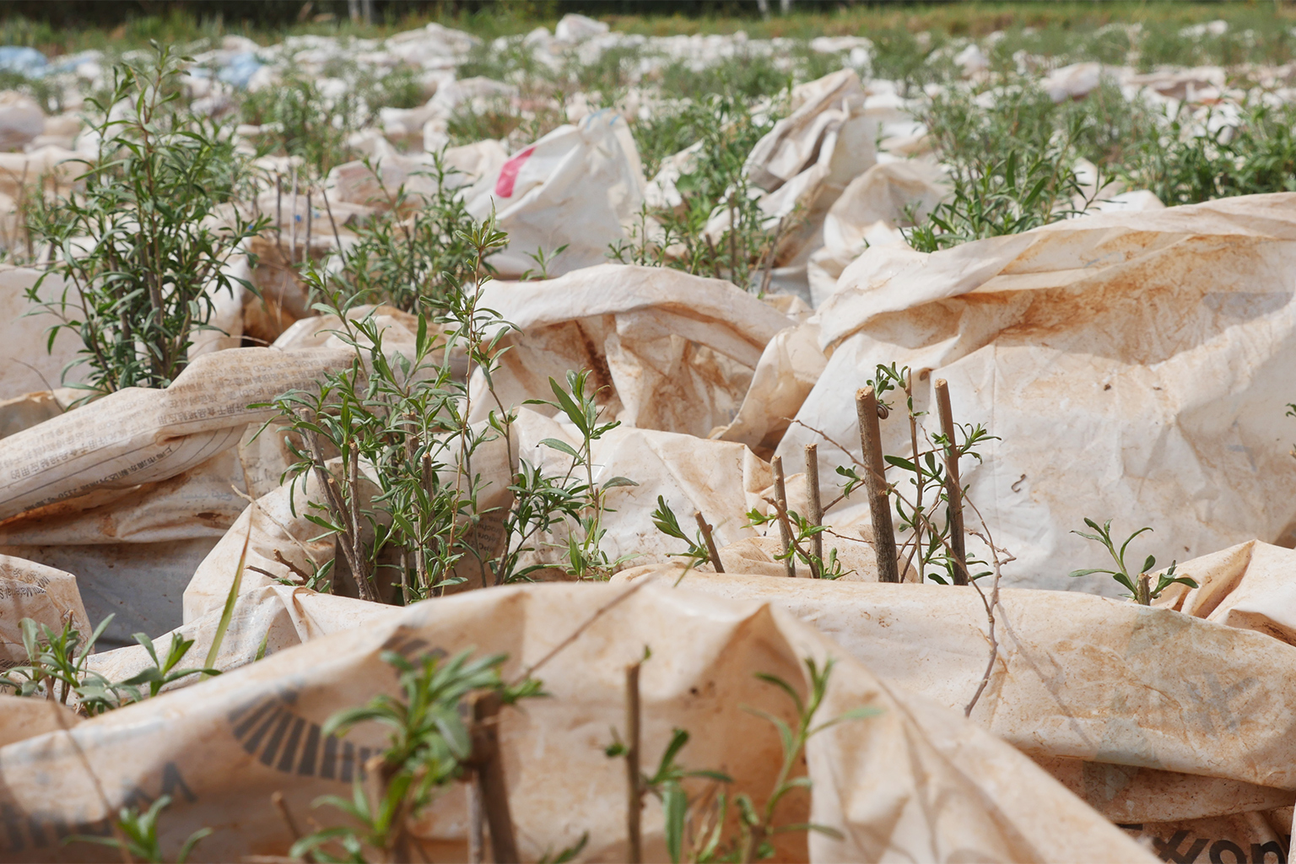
What is the maximum extent of the green weed sprout at x=144, y=232? No need to be exact. 30 cm.
Determine whether the white woven plastic sack at x=564, y=196 or the torn plastic sack at x=495, y=465 is closer to the camera. The torn plastic sack, it seems.
Measure the cut stick in soil at x=952, y=482 for me, longest side. No need to be exact. Around 13 cm long.
How far does the bare twig at x=989, y=602 lie from the point of view of this shot? No need to be exact. Looks like 81 cm.
